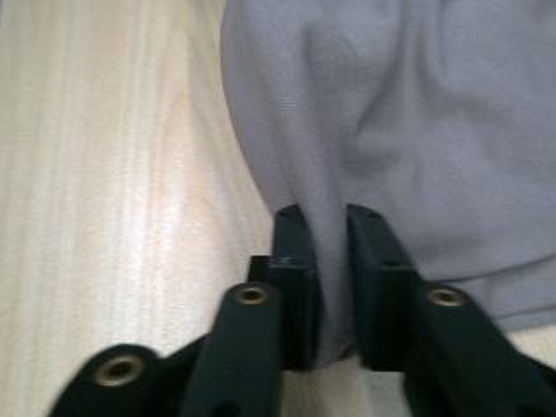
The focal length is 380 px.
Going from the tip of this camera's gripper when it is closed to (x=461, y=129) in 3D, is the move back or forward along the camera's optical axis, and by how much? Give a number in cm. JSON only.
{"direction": "forward", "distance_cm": 3.2}

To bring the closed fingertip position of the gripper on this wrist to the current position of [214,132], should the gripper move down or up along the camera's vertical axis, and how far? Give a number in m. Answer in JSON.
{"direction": "up", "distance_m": 0.031}

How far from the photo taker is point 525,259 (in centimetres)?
11.1

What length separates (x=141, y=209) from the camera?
0.120 metres

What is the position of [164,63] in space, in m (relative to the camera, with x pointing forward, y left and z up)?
(0.148, 0.044, 0.057)

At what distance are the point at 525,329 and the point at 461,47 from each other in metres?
0.124

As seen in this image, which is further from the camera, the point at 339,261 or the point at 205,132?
the point at 205,132

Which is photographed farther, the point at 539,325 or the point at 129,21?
the point at 129,21

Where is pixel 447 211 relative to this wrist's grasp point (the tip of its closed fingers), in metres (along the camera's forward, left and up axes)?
(0.009, -0.043, 0.006)

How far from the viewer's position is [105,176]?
124 millimetres

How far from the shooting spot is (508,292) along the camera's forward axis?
108mm

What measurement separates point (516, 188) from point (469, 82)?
0.171ft

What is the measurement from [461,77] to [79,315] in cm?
16.5

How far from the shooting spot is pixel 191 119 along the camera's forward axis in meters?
0.137

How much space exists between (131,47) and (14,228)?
8.1cm

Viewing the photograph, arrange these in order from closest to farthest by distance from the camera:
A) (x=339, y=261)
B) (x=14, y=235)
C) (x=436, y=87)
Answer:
(x=339, y=261) < (x=14, y=235) < (x=436, y=87)

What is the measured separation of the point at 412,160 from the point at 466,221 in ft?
0.098

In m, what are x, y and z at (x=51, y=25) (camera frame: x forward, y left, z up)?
(0.153, 0.091, 0.074)

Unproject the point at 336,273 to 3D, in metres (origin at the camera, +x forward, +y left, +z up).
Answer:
(0.087, -0.013, -0.015)

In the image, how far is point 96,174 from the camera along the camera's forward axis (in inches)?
4.90

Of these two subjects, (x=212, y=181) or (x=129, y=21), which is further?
(x=129, y=21)

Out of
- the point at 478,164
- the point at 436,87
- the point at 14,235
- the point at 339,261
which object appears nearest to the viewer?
the point at 339,261

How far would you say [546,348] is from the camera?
9.8 cm

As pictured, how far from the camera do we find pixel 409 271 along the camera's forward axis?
70 mm

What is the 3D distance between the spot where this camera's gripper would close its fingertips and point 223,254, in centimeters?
2.9

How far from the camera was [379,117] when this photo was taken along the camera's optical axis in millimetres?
146
